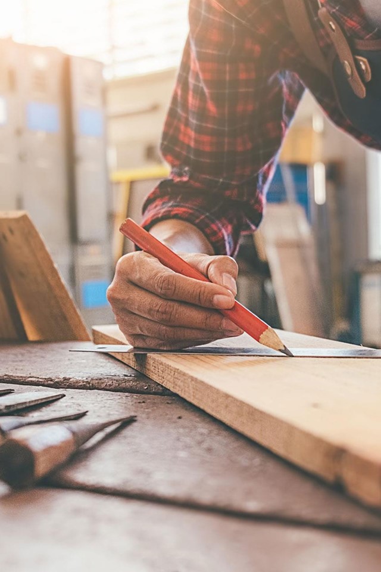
Report the depth difference of the spot at pixel (200, 75) with respect to the spot at pixel (247, 417). Answer in cm.
Answer: 35.0 centimeters
Give the depth of the orange pencil at (191, 272) relative to the camera. Answer in cm.
Answer: 71.6 centimeters
How far does the camera sit from the spot at pixel (214, 58) (cm)?
Answer: 90.3 centimeters
quick q: the spot at pixel (304, 66) under 150 centimeters from the cam? Return a boolean.
Answer: true
